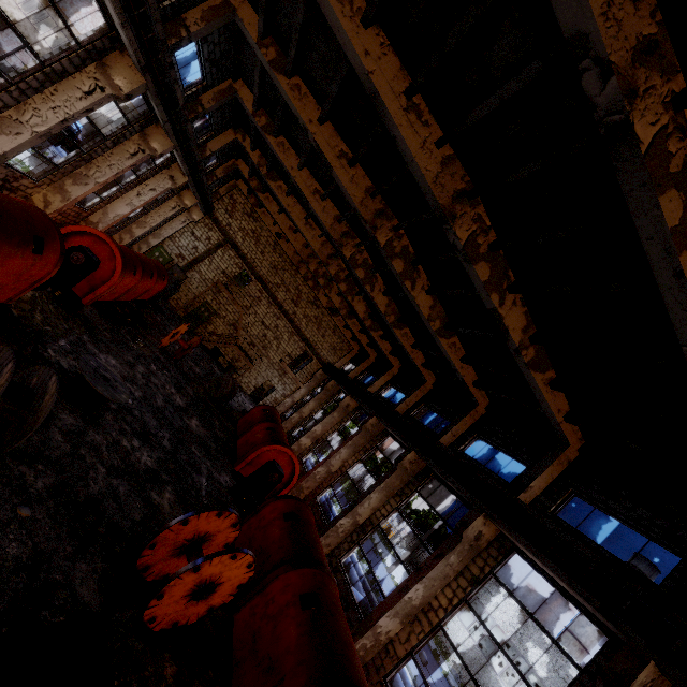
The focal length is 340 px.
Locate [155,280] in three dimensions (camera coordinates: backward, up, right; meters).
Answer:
(-18.61, 3.40, -10.21)

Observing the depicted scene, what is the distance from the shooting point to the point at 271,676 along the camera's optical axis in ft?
20.3

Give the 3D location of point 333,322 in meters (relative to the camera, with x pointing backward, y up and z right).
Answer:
(-31.84, 1.94, -0.95)

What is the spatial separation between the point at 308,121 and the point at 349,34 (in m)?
4.51

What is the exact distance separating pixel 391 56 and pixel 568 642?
112450 millimetres

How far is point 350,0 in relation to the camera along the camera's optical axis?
7.56m

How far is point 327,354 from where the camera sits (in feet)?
105

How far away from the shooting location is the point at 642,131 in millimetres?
4602

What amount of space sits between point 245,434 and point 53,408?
1063cm

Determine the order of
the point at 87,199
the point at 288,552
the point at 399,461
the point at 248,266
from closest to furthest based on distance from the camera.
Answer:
1. the point at 288,552
2. the point at 399,461
3. the point at 87,199
4. the point at 248,266

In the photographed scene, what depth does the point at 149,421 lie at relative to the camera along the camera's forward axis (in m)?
11.2

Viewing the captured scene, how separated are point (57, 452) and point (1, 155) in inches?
352

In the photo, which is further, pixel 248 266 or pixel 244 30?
pixel 248 266

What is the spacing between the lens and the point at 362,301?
894 inches

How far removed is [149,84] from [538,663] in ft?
135

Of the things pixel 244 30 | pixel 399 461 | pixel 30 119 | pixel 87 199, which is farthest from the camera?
pixel 87 199

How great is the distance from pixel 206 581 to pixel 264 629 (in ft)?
7.05

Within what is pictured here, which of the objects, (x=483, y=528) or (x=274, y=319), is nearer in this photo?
(x=483, y=528)

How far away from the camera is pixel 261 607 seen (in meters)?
7.65

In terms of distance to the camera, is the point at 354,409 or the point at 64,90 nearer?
the point at 64,90

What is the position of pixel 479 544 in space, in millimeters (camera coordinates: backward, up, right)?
(-10578, -6198, 4182)

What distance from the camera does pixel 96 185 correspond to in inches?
555

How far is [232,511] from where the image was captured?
6.92m
